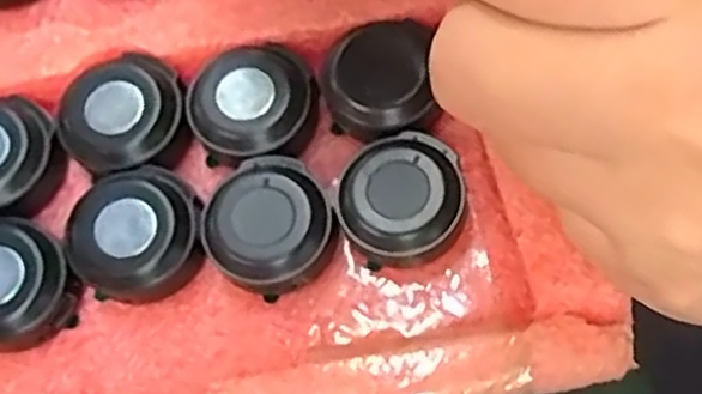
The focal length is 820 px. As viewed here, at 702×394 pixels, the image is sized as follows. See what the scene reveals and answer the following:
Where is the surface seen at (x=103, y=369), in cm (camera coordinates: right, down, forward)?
(-5.6, 4.1, 20.0)

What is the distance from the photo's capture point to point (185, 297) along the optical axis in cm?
20.2

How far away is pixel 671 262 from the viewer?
5.35 inches

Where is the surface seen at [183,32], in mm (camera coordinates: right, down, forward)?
(-39, -39, 218)

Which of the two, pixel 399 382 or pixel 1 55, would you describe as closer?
pixel 399 382

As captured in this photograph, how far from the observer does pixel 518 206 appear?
0.185 metres

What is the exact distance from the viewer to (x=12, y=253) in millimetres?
200

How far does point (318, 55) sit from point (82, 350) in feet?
0.302

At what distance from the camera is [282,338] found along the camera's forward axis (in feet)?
0.639

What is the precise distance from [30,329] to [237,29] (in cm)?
8.6

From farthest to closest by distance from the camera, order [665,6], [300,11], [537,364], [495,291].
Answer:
1. [300,11]
2. [495,291]
3. [537,364]
4. [665,6]

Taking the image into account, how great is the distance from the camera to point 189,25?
0.218 metres

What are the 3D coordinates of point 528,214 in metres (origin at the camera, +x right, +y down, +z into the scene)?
(0.041, 0.004, 0.183)

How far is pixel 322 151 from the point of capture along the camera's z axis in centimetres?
21.3

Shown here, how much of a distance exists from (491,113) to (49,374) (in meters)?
0.125

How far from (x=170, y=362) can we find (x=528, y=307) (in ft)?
0.276

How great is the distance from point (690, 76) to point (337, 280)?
10.3 centimetres

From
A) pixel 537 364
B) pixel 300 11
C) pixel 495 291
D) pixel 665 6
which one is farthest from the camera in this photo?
pixel 300 11

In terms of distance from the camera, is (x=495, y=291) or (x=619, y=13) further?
(x=495, y=291)

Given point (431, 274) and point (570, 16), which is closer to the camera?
point (570, 16)

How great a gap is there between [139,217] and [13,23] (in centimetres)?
7.6

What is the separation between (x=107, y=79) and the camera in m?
0.216

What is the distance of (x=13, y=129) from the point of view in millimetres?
214
